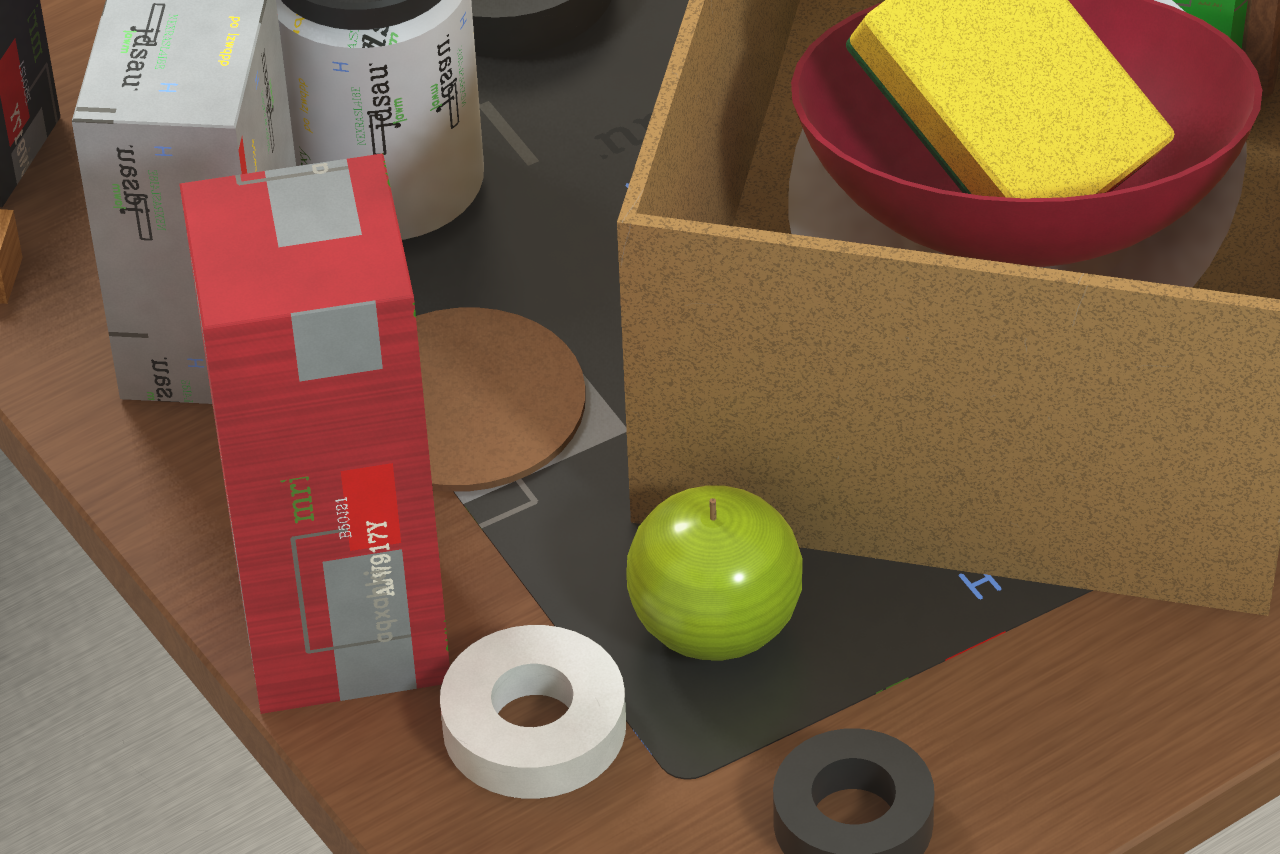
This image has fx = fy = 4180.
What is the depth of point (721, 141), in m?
1.76
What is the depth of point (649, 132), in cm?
161.7
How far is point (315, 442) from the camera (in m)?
1.54
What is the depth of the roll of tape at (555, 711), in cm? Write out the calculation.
Real span ≈ 7.1 cm
Edges: (441, 711), (625, 711)
Span in the image = 625 - 441 = 184 px
Distance = focal length · real span / span in the image = 4180 · 7.1 / 184 = 161.3 cm
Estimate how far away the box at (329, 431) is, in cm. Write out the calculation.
Real span ≈ 7.7 cm
Edges: (219, 448), (425, 417)
Span in the image = √((425 - 219)² + (448 - 417)²) = 208 px
Distance = focal length · real span / span in the image = 4180 · 7.7 / 208 = 154.7 cm
